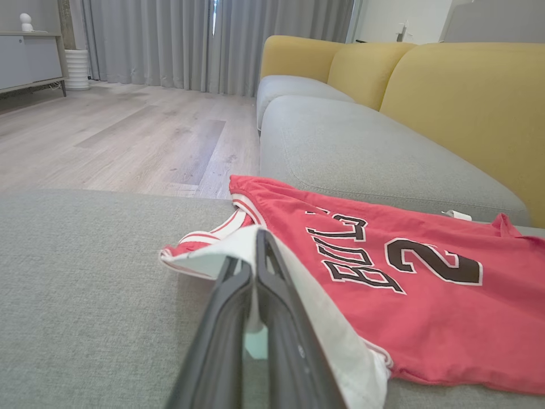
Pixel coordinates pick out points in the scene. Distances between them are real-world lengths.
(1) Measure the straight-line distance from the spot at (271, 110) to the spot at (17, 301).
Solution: 47.0 inches
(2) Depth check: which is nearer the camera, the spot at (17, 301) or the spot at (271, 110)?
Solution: the spot at (17, 301)
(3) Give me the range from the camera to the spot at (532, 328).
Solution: 8.5 inches
